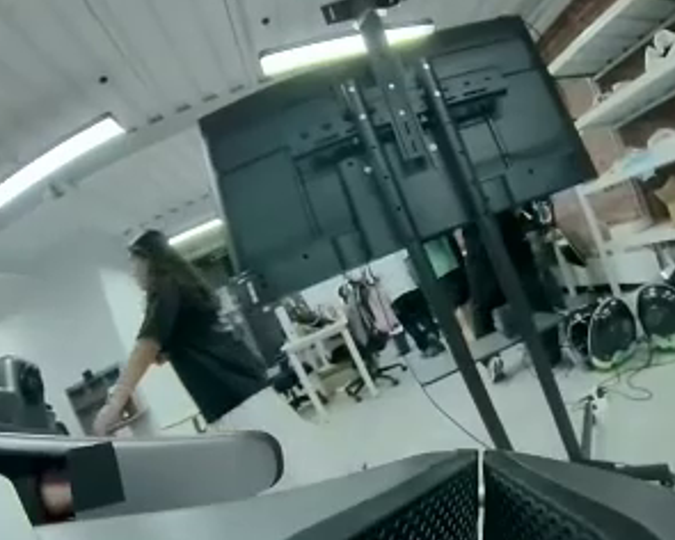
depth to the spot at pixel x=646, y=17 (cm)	116
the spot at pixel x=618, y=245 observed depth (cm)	169
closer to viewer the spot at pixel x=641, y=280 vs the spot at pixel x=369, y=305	spot at pixel x=641, y=280
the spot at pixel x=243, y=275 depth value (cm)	113
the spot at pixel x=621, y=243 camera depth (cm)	166
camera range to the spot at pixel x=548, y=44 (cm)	233
